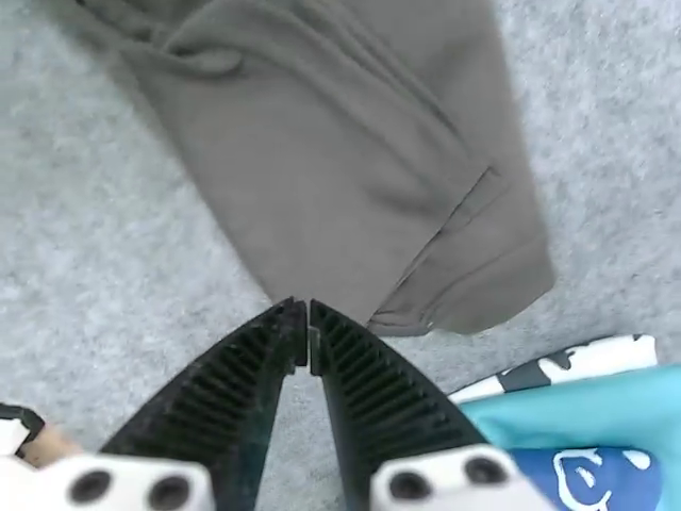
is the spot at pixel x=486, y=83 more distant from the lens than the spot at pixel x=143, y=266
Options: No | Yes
No

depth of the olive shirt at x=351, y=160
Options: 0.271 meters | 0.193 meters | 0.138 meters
0.193 meters

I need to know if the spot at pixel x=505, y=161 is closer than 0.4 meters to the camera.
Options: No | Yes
Yes

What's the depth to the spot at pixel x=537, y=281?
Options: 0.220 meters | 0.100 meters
0.220 meters

